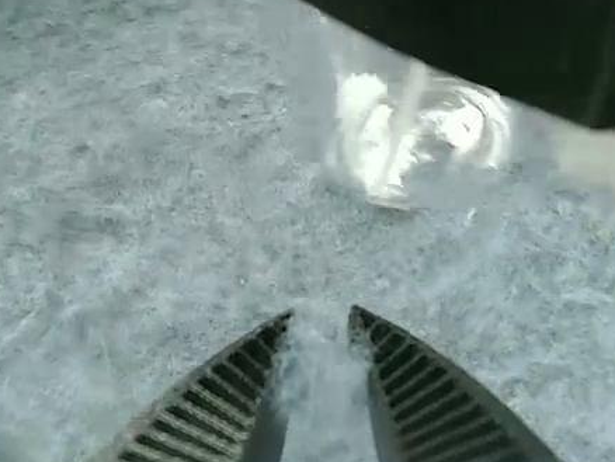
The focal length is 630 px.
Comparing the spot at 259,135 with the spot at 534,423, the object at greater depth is the spot at 259,135.
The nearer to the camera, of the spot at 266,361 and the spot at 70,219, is the spot at 266,361.
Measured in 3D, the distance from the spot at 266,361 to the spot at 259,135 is 0.12 metres.
